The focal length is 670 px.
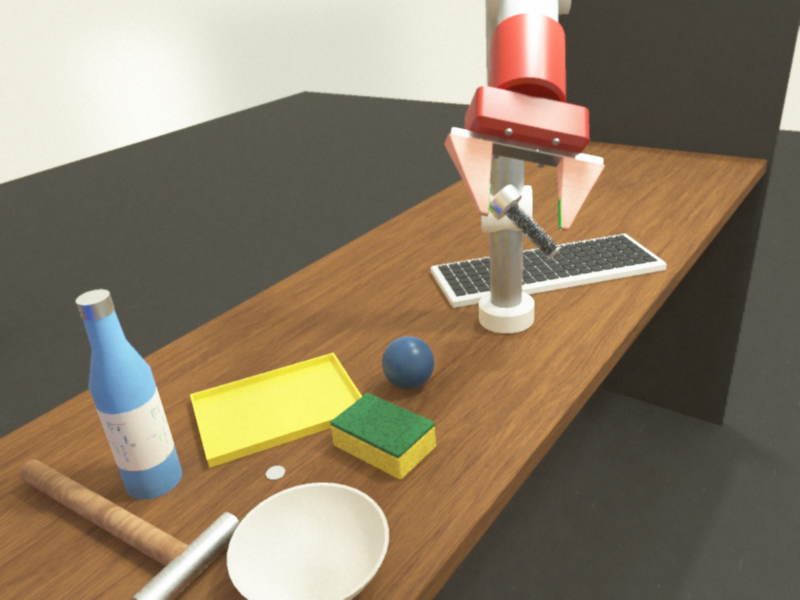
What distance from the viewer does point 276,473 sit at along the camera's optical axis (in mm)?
735

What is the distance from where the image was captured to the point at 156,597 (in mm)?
580

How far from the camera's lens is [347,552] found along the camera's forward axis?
2.066ft

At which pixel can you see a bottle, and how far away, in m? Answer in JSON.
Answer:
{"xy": [128, 403], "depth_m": 0.662}

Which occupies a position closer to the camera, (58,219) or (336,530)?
(336,530)

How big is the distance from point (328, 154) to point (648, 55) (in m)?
3.215

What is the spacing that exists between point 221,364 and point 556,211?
74.2cm

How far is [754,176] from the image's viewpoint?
143.2 cm

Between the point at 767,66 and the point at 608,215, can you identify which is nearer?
the point at 608,215

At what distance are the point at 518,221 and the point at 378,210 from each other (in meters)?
3.150

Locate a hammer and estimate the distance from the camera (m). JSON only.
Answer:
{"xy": [138, 532], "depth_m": 0.645}

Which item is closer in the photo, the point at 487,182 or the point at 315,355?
the point at 487,182

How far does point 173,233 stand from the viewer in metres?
3.498

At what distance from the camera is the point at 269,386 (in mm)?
880

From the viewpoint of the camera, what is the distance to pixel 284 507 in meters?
0.654

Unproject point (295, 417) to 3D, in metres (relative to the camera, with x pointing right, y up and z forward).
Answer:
(-0.128, -0.143, 0.818)

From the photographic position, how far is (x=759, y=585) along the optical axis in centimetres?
142.3

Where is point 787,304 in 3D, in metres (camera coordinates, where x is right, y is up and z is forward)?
(1.391, -0.016, 2.406)

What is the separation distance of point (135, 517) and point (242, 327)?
0.404m
